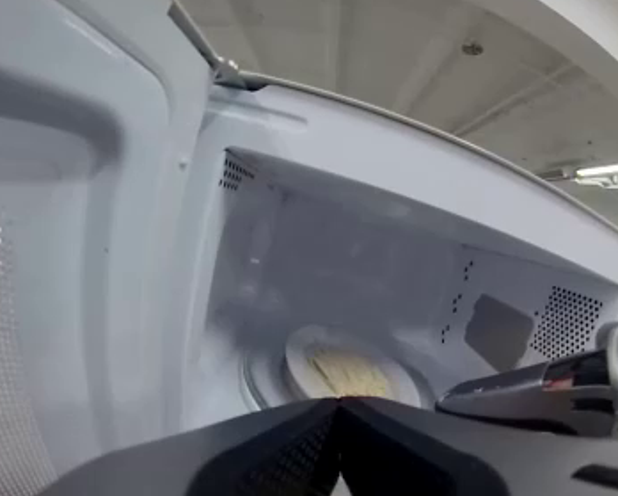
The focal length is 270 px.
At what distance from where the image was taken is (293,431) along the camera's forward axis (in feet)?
0.245

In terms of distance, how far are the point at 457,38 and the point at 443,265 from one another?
2.931m

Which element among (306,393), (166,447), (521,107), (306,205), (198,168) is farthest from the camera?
(521,107)

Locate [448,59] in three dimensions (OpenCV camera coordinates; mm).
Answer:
(1473, -2083, 2389)

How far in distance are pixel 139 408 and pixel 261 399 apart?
11.4 cm

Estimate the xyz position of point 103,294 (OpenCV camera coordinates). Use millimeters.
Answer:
(-65, 14, 73)

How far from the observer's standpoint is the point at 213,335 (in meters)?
0.242

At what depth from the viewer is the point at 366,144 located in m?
0.112

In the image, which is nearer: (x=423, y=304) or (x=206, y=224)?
(x=206, y=224)

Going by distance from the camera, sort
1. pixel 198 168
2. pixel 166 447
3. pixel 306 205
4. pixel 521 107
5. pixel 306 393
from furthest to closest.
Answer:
pixel 521 107 → pixel 306 205 → pixel 306 393 → pixel 198 168 → pixel 166 447

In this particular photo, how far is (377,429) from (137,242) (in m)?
0.101

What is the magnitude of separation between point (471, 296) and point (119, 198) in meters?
0.386

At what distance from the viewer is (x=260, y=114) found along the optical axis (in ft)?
0.363

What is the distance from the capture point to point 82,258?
6.5 centimetres

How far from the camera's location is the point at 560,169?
10.542 ft

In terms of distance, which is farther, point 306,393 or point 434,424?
point 306,393

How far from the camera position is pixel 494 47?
6.315 feet

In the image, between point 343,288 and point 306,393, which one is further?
point 343,288

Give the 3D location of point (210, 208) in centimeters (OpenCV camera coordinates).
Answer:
(-4.6, -1.8, 12.1)

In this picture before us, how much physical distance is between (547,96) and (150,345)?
12.678ft

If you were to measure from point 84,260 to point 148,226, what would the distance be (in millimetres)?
25

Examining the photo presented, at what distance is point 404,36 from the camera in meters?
2.291

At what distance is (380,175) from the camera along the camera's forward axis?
0.114 m
